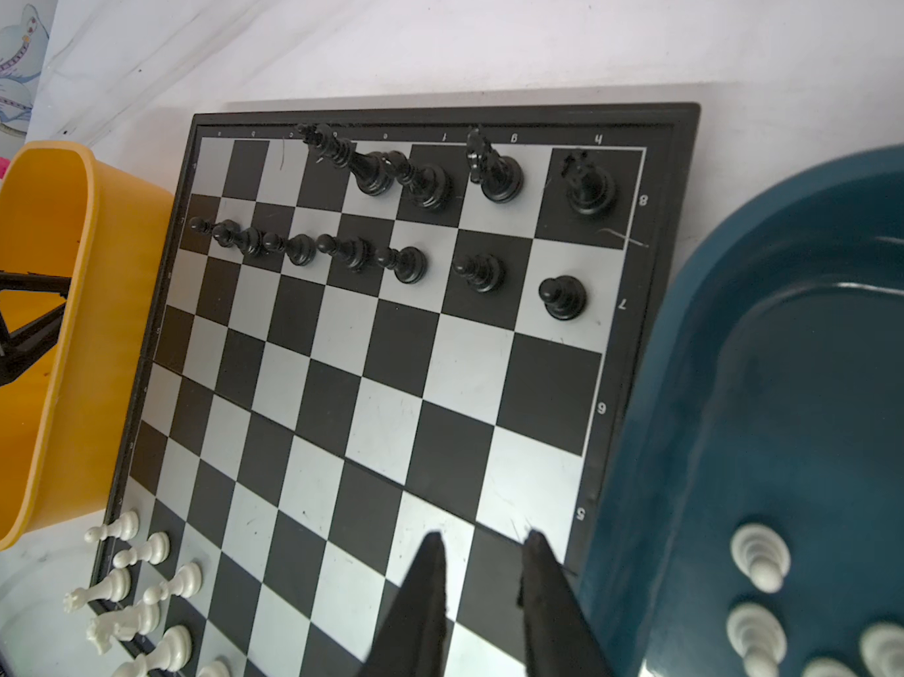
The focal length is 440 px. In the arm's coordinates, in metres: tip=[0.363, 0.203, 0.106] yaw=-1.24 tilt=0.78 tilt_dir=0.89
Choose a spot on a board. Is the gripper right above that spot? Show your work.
Board: pixel (384, 369)
Going straight down, the gripper lands at: (568, 486)
Gap right in the image ≈ -0.084 m
Gap up in the image ≈ 0.041 m
Image right, in the arm's axes = (cos(yaw), sin(yaw)) = (cos(-1.24), sin(-1.24)) = (0.325, -0.946)
Image up, in the arm's axes = (-sin(yaw), cos(yaw)) = (0.946, 0.325)
Move = gap right × image right + gap up × image up = -0.084 × (0.325, -0.946) + 0.041 × (0.946, 0.325) = (0.011, 0.093) m
New position = tip + move = (0.363, 0.203) + (0.011, 0.093) = (0.374, 0.296) m
Distance to move = √(0.011² + 0.093²) = 0.094 m
Lined up (within 0.02 m)? 0.094 ≥ 0.02, so no
